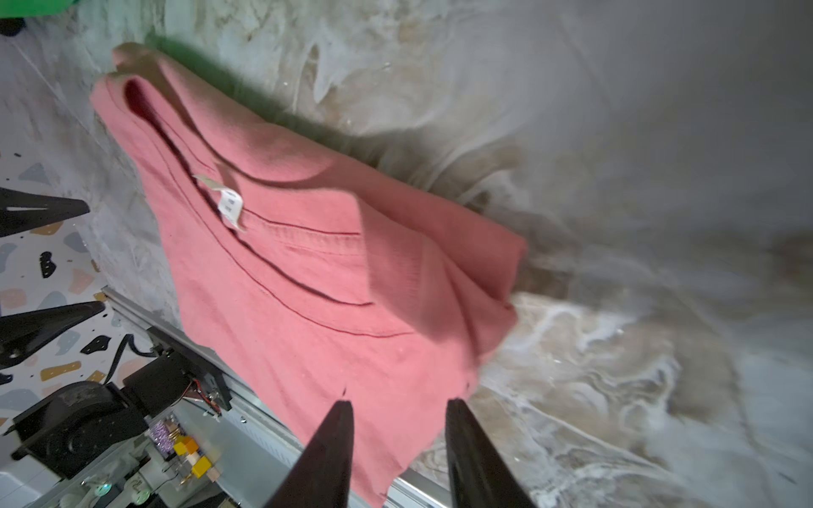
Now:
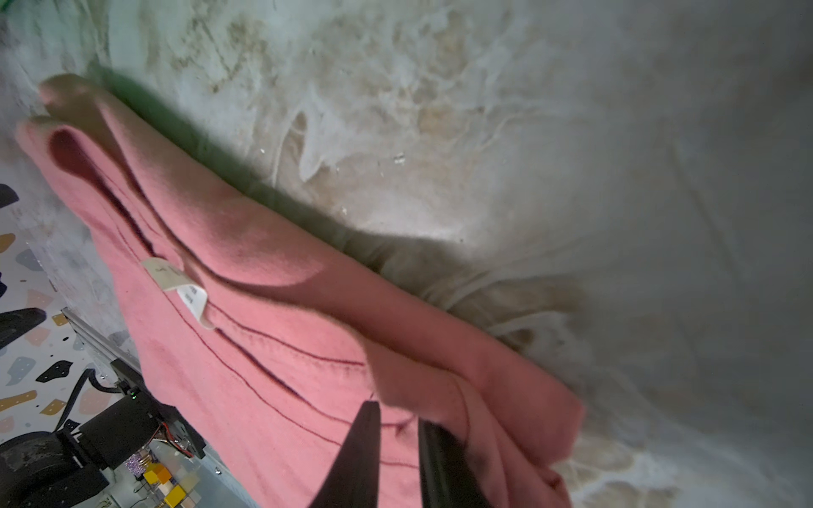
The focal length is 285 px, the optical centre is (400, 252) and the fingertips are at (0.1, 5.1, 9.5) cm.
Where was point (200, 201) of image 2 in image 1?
[239, 122]
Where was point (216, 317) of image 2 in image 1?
[249, 220]
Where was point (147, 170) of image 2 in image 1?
[198, 104]
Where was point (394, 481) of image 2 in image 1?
[390, 351]
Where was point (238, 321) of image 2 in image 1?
[267, 217]
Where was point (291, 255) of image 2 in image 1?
[309, 156]
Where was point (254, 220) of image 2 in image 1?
[280, 135]
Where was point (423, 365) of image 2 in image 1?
[404, 227]
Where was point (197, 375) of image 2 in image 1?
[229, 300]
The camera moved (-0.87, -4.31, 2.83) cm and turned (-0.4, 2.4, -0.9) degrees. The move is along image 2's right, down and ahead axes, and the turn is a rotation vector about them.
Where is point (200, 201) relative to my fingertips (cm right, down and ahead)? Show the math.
In image 1: (239, 122)
Lens distortion: small, but non-square pixels can throw off triangulation
Depth ≈ 10.7 cm
Right of the camera = (x - centre x) · depth / focal length = (200 - 400) · 10.7 / 285 = -7.5 cm
Down from the camera = (y - centre y) · depth / focal length = (201 - 252) · 10.7 / 285 = -1.9 cm
Offset = (right, down, depth) - fingertips = (-7.5, -1.9, 10.7) - (0.1, 5.1, 9.5) = (-7.6, -7.0, 1.2) cm
Between the fingers? no
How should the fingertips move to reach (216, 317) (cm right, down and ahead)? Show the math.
In image 1: (249, 220)
Lens distortion: small
Without the rotation = (249, 220) rotated by (0.4, -2.4, 0.9) degrees = (234, 215)
Shift in y = 215 - 317 = -102 px
Pixels from centre = 215 - 252 = -37 px
Depth = (focal length · move down - pixels from centre · move ahead) / shift = (285 · (-4.31) - (-37) · 2.83) / (-102) = (-1228.35 - (-104.71)) / (-102) = -1123.64 / (-102) = 11.0 cm
Right of the camera = (x - centre x) · depth / focal length = (216 - 400) · 11.0 / 285 = -7.1 cm
Down from the camera = (y - centre y) · depth / focal length = (317 - 252) · 11.0 / 285 = 2.5 cm
Offset = (right, down, depth) - fingertips = (-7.1, 2.5, 11.0) - (0.1, 5.1, 9.5) = (-7.2, -2.6, 1.5) cm
Between the fingers? no
